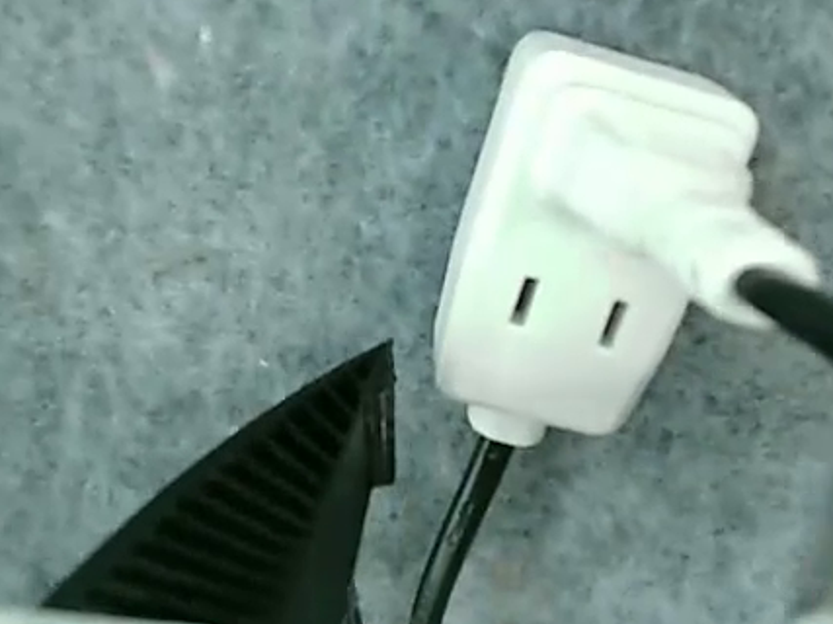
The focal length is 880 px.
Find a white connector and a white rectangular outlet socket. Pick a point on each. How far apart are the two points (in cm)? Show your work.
White connector: pixel (590, 273), depth ~ 10.5 cm
White rectangular outlet socket: pixel (568, 359), depth ~ 11.1 cm
Difference in the image plane ~ 1.1 cm
Depth difference = 11.1 - 10.5 = 0.6 cm
Distance = sqrt(difference in the image plane**2 + depth difference**2) = sqrt(1.1**2 + 0.6**2) = 1.3 cm
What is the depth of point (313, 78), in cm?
11.9
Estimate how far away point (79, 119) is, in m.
0.123
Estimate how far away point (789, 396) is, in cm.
14.0
